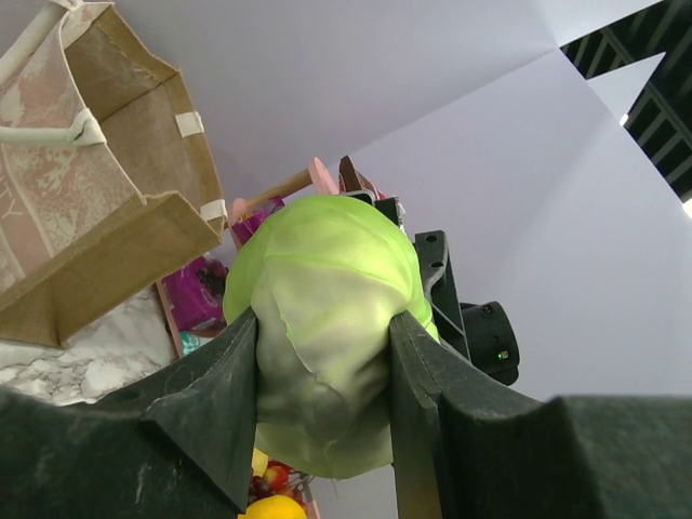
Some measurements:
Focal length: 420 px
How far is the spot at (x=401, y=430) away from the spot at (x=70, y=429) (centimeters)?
Roughly 8.0 centimeters.

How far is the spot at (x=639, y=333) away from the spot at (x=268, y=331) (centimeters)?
Roughly 86.8 centimeters.

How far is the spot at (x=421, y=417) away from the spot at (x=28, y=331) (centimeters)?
Roughly 54.6 centimeters.

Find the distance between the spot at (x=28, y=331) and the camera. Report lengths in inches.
Roughly 18.6 inches from the viewpoint.

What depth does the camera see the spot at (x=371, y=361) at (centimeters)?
Approximately 12.0 centimeters.

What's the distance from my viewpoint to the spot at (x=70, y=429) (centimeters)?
Approximately 4.3 centimeters.

